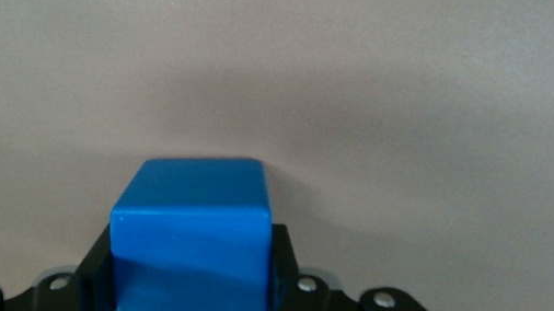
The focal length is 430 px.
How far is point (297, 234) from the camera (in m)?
0.18
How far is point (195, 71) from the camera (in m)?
0.17
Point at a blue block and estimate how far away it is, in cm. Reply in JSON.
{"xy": [192, 218], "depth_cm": 12.9}
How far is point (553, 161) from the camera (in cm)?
16.9
